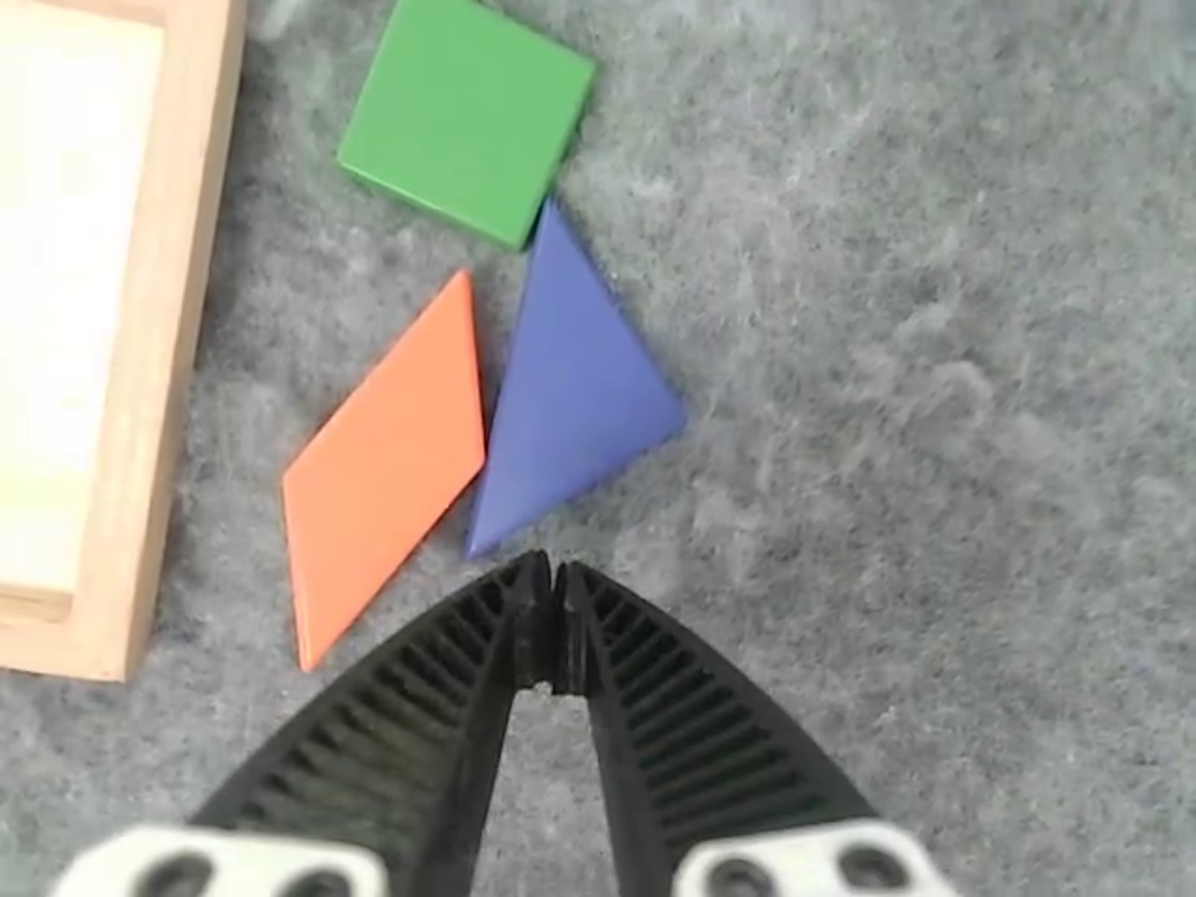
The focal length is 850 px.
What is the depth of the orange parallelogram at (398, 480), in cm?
15.1
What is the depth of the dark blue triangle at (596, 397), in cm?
15.7
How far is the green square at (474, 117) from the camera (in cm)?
14.8
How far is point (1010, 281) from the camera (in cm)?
17.1
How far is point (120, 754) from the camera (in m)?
0.16
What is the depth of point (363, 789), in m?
0.09
